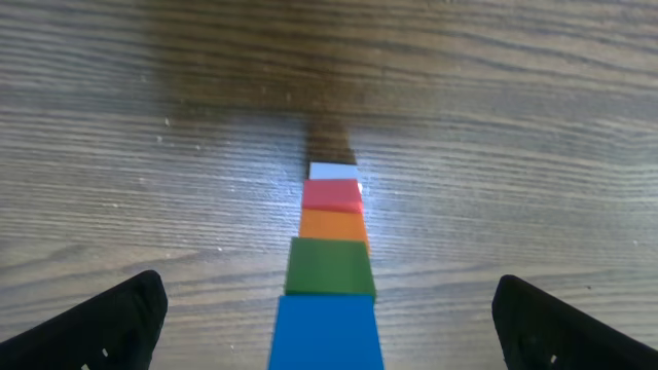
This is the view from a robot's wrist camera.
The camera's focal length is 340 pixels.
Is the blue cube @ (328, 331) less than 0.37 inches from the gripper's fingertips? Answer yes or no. No
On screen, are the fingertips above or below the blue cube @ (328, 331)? Above
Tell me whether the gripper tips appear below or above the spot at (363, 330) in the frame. Above
